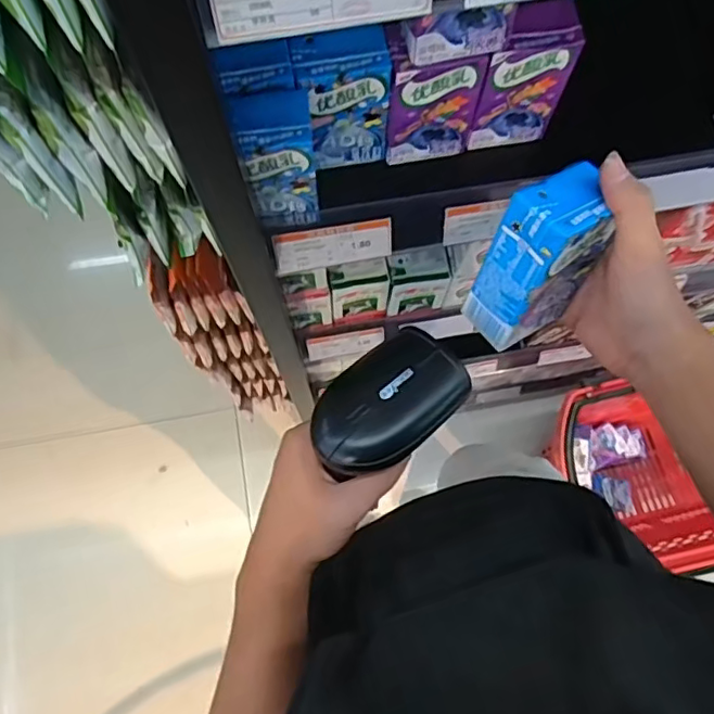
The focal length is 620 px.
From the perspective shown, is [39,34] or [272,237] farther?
[272,237]

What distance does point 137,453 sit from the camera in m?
1.398

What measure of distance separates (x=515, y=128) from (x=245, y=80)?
0.717 feet

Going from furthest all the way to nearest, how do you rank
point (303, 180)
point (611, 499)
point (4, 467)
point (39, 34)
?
1. point (4, 467)
2. point (611, 499)
3. point (303, 180)
4. point (39, 34)

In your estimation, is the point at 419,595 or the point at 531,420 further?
the point at 531,420

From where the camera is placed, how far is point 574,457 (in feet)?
3.596

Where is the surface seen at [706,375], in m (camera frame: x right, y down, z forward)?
(0.197, 0.011, 0.349)

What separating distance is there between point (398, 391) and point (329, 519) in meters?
0.091

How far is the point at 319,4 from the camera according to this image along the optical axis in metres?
0.264

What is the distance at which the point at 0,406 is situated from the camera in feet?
5.056

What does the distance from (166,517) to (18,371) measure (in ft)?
1.772

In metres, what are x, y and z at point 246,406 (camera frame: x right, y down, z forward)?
(-0.187, 0.084, 1.056)

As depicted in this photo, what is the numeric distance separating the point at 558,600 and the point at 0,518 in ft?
5.186

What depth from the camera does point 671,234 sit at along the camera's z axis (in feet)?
2.103

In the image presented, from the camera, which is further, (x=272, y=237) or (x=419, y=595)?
(x=272, y=237)

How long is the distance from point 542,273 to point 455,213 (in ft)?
0.535

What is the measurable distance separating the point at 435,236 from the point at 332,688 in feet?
1.138

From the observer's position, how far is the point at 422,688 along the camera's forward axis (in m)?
0.270

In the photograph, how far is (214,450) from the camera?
4.678ft

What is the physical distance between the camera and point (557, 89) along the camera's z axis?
0.458 meters

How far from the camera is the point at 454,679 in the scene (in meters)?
0.273

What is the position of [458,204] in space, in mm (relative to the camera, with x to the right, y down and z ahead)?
(79, -118, 483)

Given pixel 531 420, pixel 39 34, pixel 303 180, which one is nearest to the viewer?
pixel 39 34
